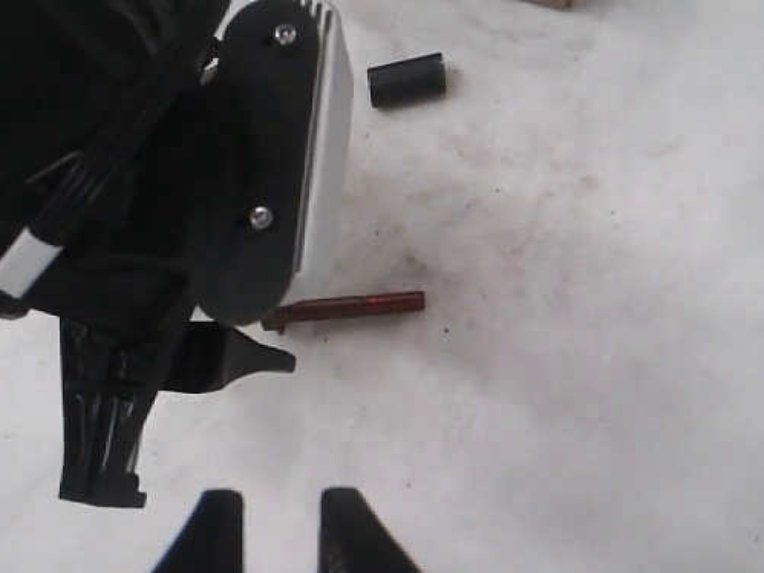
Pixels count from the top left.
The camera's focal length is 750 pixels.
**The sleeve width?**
about 1.8 centimetres

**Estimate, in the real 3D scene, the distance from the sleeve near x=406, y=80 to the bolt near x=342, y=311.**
about 10.7 centimetres

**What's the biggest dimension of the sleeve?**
about 3.4 centimetres

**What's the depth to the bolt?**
about 33.2 centimetres

